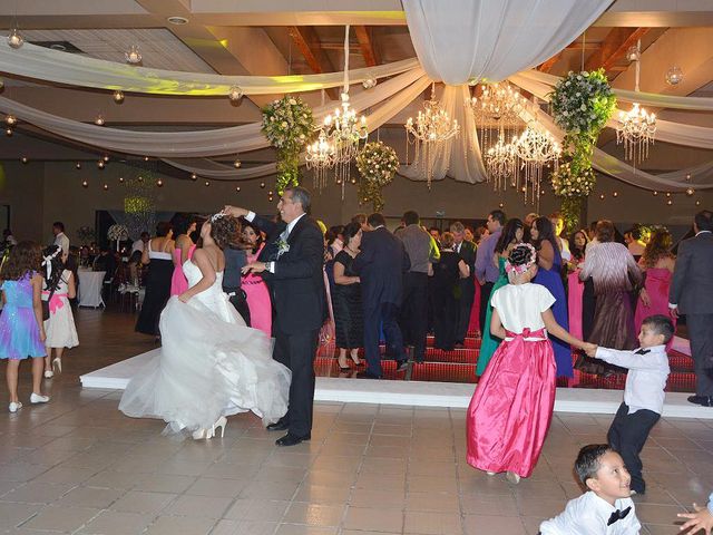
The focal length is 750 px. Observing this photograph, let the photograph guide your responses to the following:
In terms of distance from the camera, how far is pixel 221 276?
19.0ft

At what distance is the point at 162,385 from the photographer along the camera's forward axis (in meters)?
5.38

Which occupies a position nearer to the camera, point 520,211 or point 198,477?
point 198,477

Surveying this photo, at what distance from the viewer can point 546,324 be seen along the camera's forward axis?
4.59m

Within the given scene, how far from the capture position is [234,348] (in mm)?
5469

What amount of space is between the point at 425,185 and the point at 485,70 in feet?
50.8

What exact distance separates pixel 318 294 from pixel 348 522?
6.19 feet

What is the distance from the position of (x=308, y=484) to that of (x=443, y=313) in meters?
5.26

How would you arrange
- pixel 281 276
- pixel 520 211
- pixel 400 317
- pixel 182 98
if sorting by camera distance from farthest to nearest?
pixel 520 211 → pixel 182 98 → pixel 400 317 → pixel 281 276

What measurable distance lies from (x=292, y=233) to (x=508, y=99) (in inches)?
189

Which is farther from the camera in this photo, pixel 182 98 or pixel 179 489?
pixel 182 98

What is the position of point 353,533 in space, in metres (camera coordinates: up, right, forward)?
(-1.31, -0.01, 3.71)

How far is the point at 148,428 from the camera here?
5.56m

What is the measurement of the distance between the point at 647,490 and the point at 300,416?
230 cm

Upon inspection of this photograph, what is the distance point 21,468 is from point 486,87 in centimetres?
688

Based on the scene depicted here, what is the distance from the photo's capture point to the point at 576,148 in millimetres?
7836

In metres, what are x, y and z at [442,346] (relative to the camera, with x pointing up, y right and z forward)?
(-0.98, 1.08, 9.41)

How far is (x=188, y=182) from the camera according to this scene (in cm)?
2359

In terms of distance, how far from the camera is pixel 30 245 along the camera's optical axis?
6.09 meters

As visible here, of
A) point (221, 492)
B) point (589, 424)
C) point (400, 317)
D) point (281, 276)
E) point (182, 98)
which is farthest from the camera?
point (182, 98)

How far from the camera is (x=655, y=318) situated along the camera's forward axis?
4.20 metres

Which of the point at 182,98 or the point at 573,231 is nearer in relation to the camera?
the point at 573,231

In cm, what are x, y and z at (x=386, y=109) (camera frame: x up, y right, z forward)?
(199, 37, 951)
